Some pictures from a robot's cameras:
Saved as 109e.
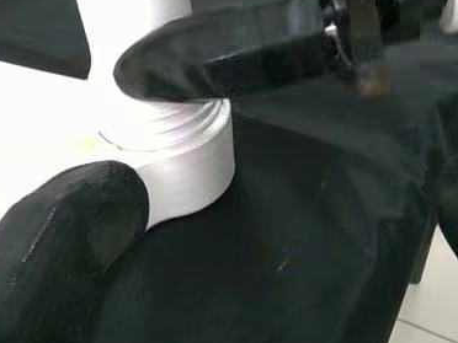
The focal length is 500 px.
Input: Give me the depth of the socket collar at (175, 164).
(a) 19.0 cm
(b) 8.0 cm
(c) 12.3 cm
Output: (a) 19.0 cm
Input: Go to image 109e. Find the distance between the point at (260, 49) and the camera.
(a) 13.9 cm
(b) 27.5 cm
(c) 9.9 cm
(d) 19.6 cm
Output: (a) 13.9 cm
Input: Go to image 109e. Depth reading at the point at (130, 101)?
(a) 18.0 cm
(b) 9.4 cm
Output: (a) 18.0 cm
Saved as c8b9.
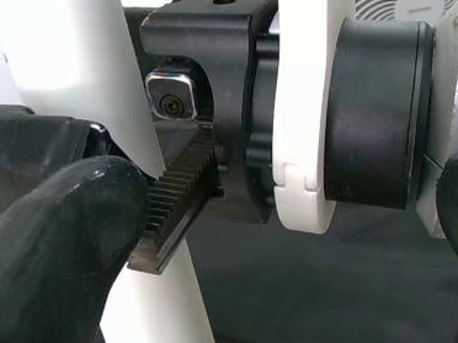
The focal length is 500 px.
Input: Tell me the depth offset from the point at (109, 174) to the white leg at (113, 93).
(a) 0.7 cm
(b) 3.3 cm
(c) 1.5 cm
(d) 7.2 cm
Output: (b) 3.3 cm
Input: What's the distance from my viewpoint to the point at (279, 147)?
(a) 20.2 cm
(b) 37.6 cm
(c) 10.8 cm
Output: (c) 10.8 cm
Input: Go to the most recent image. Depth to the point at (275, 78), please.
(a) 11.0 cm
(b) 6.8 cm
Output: (a) 11.0 cm
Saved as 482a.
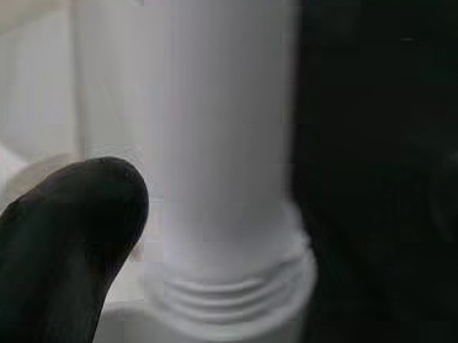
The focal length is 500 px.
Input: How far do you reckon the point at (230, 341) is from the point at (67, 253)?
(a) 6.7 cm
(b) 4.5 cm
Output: (a) 6.7 cm
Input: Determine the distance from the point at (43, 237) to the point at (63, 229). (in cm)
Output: 0.4 cm
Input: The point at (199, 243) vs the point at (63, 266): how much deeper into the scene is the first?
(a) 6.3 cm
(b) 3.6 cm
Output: (a) 6.3 cm
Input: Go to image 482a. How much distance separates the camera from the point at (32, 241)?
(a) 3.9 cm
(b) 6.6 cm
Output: (b) 6.6 cm
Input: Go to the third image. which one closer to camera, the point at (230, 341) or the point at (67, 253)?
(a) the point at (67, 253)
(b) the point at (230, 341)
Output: (a) the point at (67, 253)
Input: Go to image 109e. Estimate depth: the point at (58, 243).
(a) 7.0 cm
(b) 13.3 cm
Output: (a) 7.0 cm
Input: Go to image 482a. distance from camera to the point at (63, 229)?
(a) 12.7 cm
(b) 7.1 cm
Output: (b) 7.1 cm
